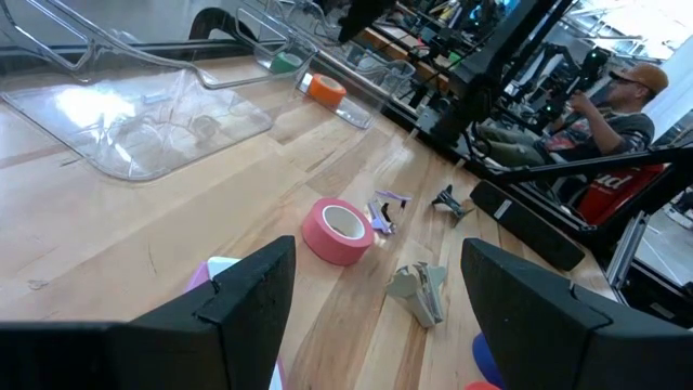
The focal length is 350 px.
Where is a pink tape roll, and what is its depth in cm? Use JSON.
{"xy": [338, 231], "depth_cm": 32.5}
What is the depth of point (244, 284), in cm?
7.2
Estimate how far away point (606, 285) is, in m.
0.59
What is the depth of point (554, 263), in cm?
53.7
